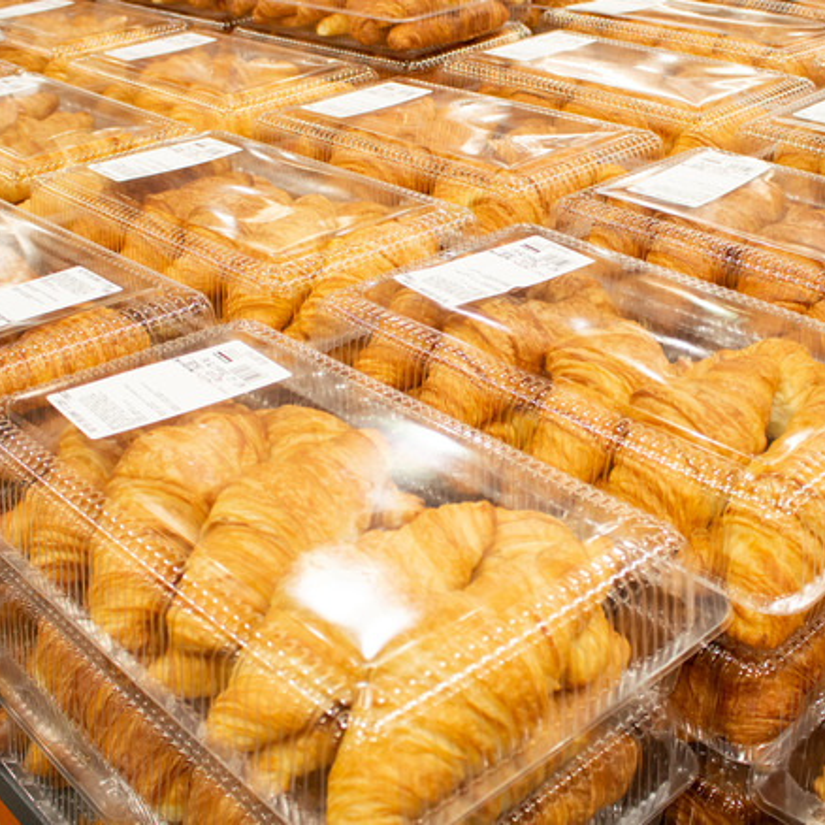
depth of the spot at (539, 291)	81.3 cm.
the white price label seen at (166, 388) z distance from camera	71.0 cm.
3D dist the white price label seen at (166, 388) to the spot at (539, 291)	22.7 cm.
